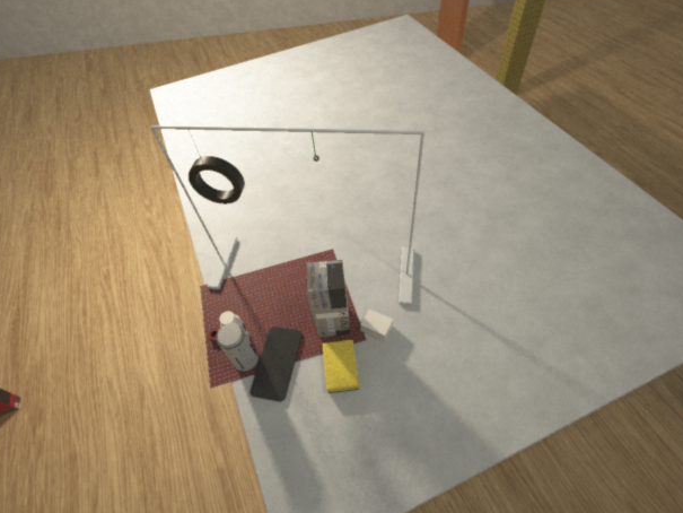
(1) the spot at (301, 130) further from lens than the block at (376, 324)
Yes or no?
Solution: no
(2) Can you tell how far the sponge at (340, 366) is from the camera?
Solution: Looks like 0.816 m.
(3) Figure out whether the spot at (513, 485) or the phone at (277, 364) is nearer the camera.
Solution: Closer: the phone at (277, 364)
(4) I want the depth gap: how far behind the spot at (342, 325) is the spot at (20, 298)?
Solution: About 1.156 m.
